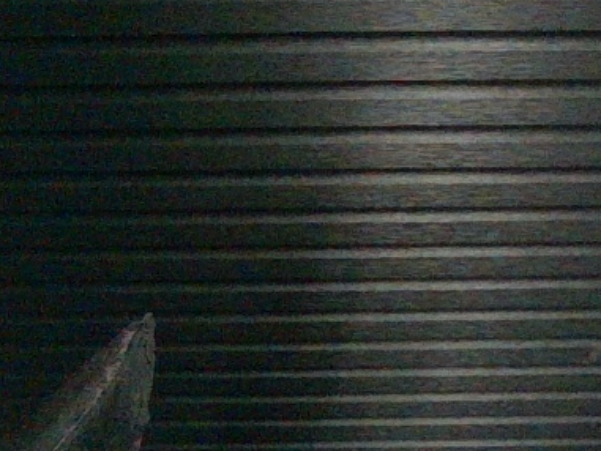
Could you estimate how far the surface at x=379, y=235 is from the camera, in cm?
Approximately 32.4 cm
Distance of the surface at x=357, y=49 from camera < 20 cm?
No
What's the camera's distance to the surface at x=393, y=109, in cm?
Approximately 28.3 cm
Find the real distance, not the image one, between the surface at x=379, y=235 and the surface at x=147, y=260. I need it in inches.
Approximately 4.8 in
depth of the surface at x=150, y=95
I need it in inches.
Approximately 11.3 in
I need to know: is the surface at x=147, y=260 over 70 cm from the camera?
No
